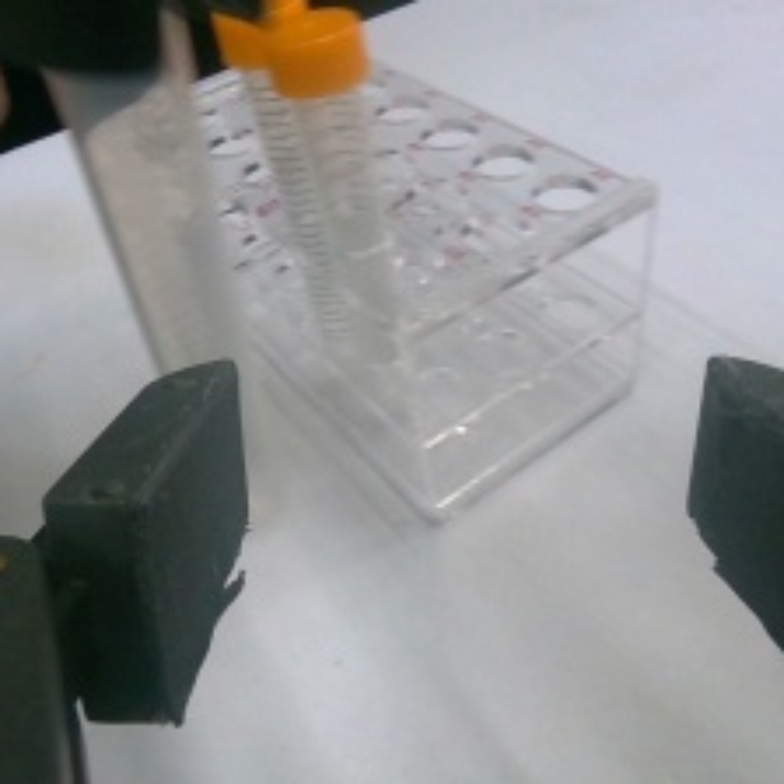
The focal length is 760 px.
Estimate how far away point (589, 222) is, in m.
0.18
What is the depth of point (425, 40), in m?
0.45
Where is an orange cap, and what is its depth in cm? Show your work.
Position in the image: (316, 43)
Edges: (269, 65), (361, 43)
Size in pixels = sqrt((361 - 269)^2 + (65 - 43)^2) = 95 px
Real size ≈ 1.9 cm
Distance = focal length * real size / size in pixels = 760 * 1.9 / 95 = 15.2 cm
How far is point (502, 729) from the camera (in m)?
0.17
